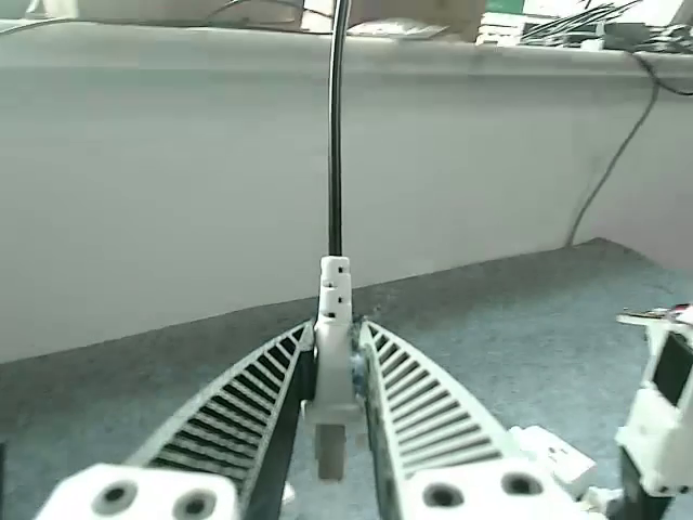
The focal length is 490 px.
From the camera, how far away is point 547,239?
687 mm

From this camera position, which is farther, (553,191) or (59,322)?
(553,191)

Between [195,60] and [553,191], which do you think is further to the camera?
[553,191]

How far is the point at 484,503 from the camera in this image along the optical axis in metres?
0.07

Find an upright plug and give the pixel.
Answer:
(334, 284)

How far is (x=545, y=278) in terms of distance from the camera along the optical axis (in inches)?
24.03

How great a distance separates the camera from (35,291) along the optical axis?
410 mm

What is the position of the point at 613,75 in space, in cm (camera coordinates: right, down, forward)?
(33.3, -23.0, 61.0)

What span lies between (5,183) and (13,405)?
167 mm

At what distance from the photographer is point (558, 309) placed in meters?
0.54

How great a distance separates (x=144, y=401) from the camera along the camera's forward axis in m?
0.38

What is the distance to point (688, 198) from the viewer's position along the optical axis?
807 mm

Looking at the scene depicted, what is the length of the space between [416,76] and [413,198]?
0.432 feet

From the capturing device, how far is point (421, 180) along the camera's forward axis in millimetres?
549

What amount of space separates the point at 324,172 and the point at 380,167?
66 millimetres

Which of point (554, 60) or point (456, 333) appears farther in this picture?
point (554, 60)

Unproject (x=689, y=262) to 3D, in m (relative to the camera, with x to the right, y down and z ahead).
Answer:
(0.623, 0.005, 0.888)

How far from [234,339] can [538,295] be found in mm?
348
